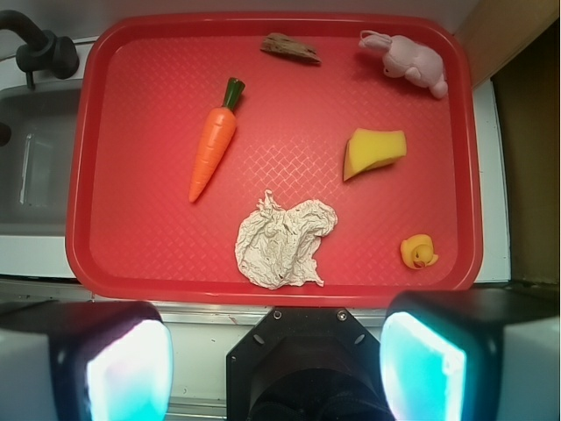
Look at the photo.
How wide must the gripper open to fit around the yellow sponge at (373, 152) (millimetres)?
A gripper closing on the yellow sponge at (373, 152) needs an opening of about 39 mm.
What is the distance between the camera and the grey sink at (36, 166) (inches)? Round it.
The grey sink at (36, 166) is at a depth of 13 in.
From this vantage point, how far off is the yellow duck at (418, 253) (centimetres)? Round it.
Measured from the camera, the yellow duck at (418, 253) is 27 cm away.
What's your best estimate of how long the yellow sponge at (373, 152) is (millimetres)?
The longest measurement of the yellow sponge at (373, 152) is around 63 mm.
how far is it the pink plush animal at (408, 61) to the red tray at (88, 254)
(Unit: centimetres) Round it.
The pink plush animal at (408, 61) and the red tray at (88, 254) are 39 cm apart.
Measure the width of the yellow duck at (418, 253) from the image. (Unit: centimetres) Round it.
Side to side, the width of the yellow duck at (418, 253) is about 3 cm.
